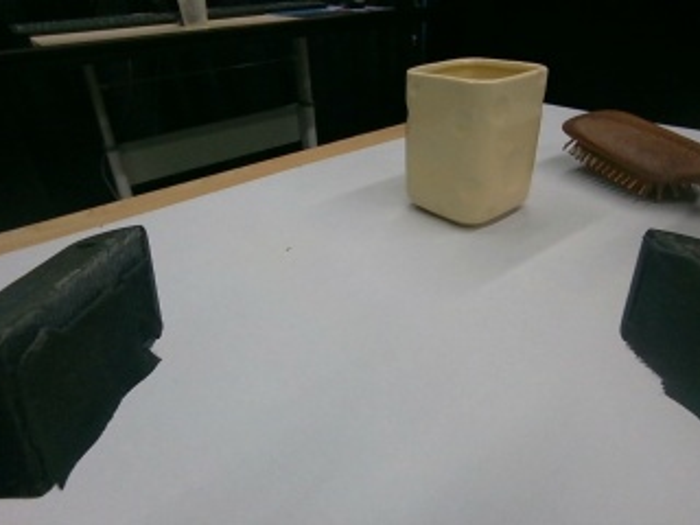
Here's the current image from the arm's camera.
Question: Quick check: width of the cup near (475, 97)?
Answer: 0.097 metres

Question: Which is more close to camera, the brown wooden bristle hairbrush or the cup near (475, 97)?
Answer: the cup

